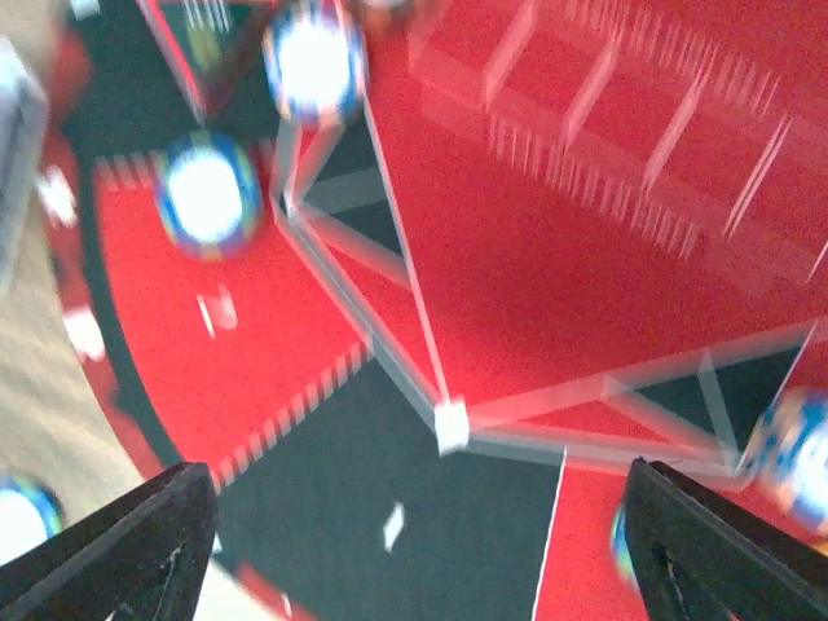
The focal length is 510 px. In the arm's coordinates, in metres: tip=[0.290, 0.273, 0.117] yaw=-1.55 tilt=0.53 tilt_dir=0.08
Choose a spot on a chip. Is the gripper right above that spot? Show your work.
Chip: pixel (315, 44)
Where the gripper would land: (428, 424)
Offset right in the picture ≈ -0.044 m
Offset up in the picture ≈ 0.148 m
Picture right, in the arm's axes = (cos(yaw), sin(yaw)) = (cos(-1.55), sin(-1.55)) = (0.021, -1.000)
Picture up, in the arm's axes = (-sin(yaw), cos(yaw)) = (1.000, 0.021)
Move = offset right × picture right + offset up × picture up = -0.044 × (0.021, -1.000) + 0.148 × (1.000, 0.021) = (0.147, 0.047) m
Target = tip + move = (0.290, 0.273) + (0.147, 0.047) = (0.437, 0.320) m
Distance to move = √(0.147² + 0.047²) = 0.154 m
Lined up (within 0.02 m)? 0.154 ≥ 0.02, so no
